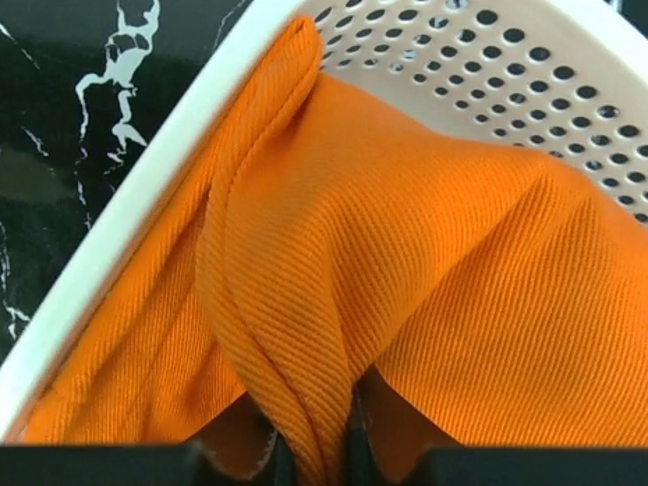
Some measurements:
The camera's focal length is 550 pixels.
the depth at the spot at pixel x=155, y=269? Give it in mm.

148 mm.

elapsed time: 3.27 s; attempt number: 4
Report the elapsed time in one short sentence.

The elapsed time is 3.27 s.

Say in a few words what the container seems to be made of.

Rigid, perforated plastic

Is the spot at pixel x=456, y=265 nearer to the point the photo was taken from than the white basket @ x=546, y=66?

Yes.

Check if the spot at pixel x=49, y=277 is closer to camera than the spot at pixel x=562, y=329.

No.

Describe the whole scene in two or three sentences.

A piece of orange ribbed cloth lies in a white basket with rows of round holes in its side. The basket rests on a glossy black surface with white marble-like veins. Dark gripper jaws at the bottom edge seem to be pinching a fold of the cloth.

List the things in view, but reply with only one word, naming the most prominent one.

Cloth

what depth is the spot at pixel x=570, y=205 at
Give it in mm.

153 mm.

